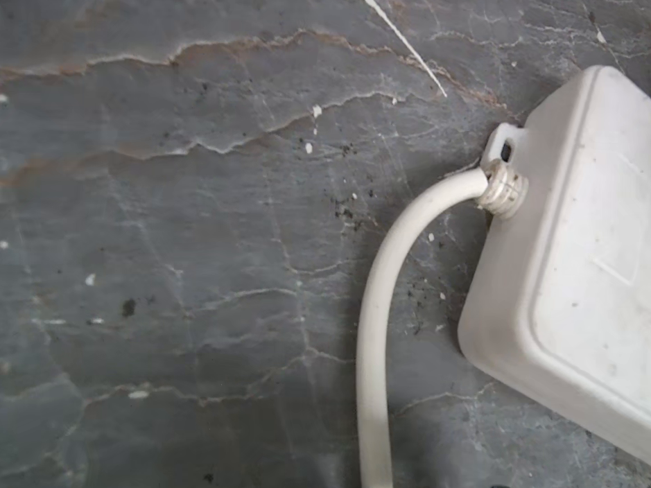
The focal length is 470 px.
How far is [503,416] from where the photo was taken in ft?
0.37

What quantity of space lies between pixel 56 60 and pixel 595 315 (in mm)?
122

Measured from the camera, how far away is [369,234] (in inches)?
4.54

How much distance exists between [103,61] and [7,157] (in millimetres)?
26

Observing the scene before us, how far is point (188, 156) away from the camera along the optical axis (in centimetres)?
11.0

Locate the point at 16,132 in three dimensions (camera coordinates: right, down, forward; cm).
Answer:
(-5.7, -2.0, 10.3)

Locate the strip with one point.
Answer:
[602, 267]

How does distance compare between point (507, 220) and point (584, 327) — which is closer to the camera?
point (584, 327)

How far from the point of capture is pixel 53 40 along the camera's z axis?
109mm

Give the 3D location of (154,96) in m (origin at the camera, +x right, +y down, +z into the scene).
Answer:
(-0.036, -0.030, 0.111)

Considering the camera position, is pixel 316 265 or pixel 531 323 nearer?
pixel 531 323

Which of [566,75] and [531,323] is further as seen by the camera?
[566,75]

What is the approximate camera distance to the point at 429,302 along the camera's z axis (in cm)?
11.5

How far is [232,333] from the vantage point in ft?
0.34

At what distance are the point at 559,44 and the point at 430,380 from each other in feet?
0.39

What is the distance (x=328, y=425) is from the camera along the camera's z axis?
102mm

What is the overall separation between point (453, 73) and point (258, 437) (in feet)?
0.34

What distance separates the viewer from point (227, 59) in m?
0.12
